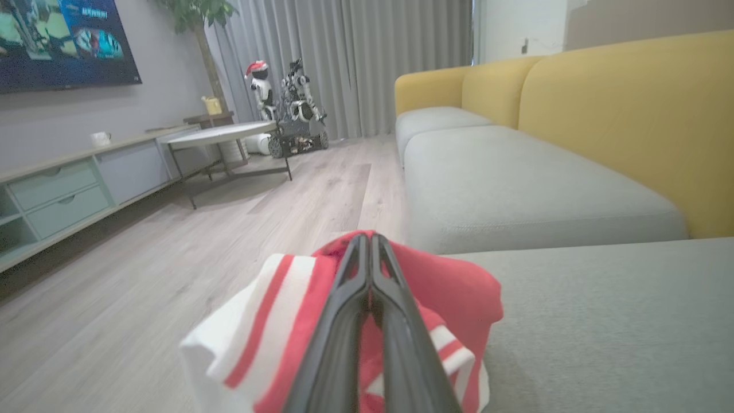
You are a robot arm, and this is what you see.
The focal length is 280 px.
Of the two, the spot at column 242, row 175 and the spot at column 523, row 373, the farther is the spot at column 242, row 175.
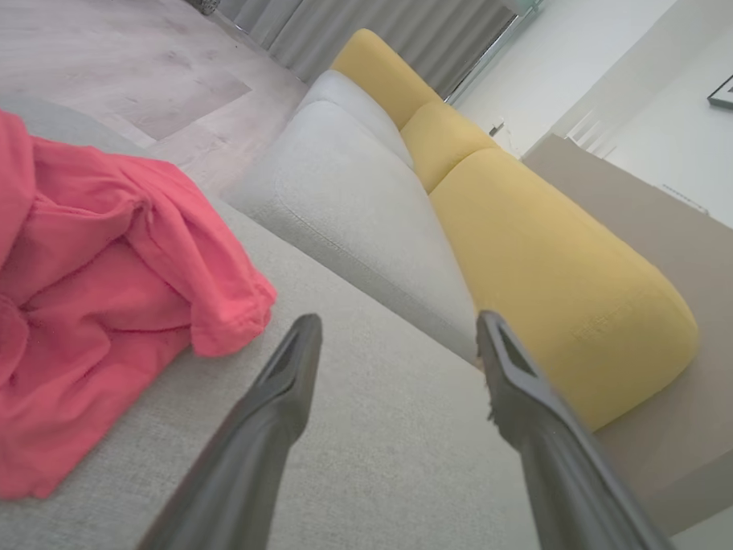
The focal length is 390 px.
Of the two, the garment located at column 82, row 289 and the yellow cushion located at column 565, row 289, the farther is the yellow cushion.
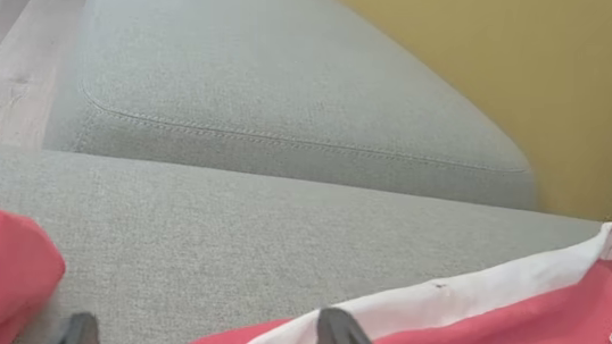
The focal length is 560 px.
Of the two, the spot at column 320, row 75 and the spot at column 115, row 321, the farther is the spot at column 320, row 75.
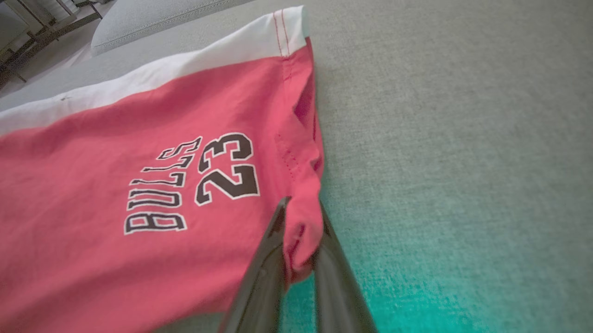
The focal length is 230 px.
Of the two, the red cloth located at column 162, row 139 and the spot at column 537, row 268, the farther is the red cloth located at column 162, row 139.
